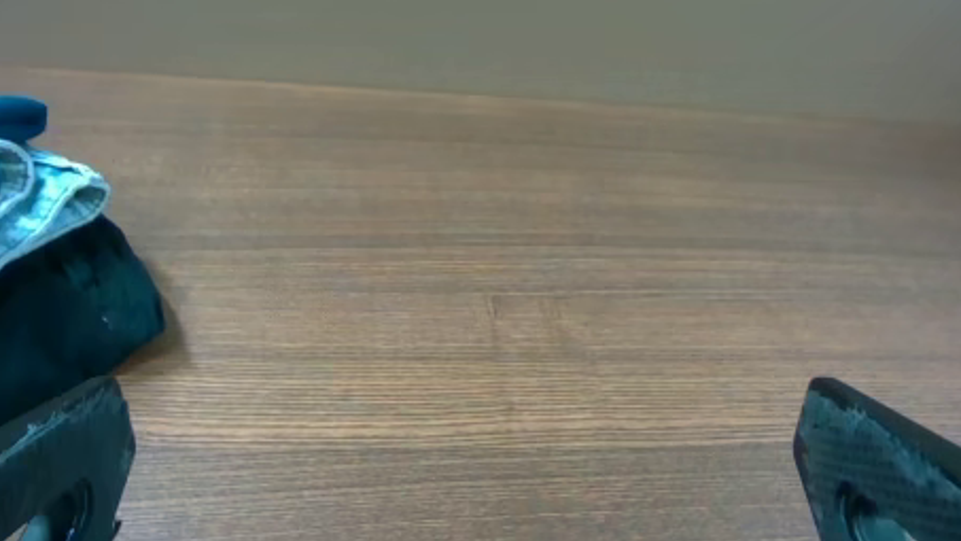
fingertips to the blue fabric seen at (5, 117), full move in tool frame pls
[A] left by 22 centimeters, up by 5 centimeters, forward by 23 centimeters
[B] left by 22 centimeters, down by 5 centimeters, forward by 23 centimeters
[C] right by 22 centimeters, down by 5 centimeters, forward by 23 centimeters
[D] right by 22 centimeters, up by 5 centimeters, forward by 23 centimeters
B
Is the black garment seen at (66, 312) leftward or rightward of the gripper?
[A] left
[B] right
A
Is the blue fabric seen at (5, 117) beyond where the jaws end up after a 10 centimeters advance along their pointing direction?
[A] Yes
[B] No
A
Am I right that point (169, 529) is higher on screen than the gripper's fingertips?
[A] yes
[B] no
B
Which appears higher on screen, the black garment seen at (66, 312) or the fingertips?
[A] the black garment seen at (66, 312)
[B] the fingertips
A
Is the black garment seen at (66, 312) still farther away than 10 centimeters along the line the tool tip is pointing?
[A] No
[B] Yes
B
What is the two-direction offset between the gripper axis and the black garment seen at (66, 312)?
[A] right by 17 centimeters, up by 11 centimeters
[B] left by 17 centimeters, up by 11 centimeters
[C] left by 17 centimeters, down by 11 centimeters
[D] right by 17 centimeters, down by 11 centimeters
C
